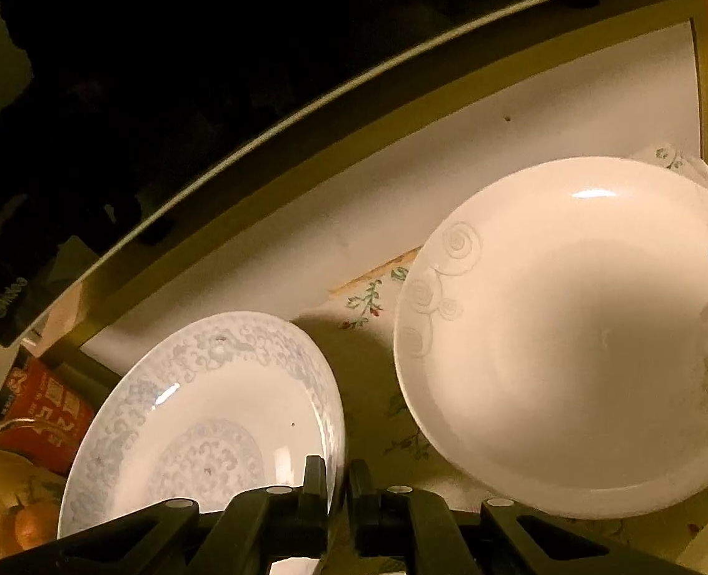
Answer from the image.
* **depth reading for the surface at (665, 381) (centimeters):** 15.5
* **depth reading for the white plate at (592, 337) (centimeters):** 18.4
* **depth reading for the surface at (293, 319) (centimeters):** 27.6
